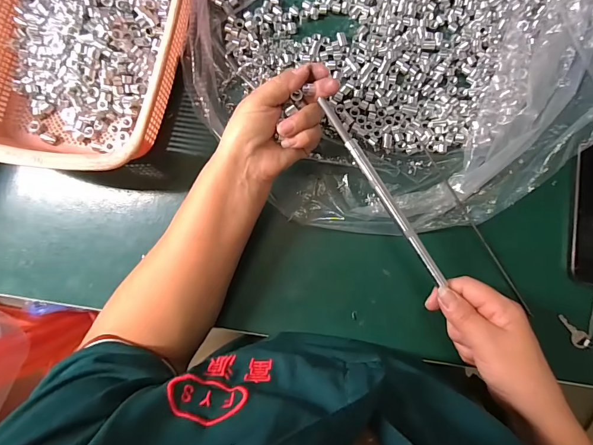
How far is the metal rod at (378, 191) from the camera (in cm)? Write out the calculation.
Edges: (319, 97), (444, 287)
Physical size ≈ 21.2 cm
Size in pixels = sqrt((444 - 319)^2 + (287 - 97)^2) = 227 px
Focal length ≈ 360 px
Depth = focal length * physical size / size in pixels = 360 * 21.2 / 227 = 33.6 cm
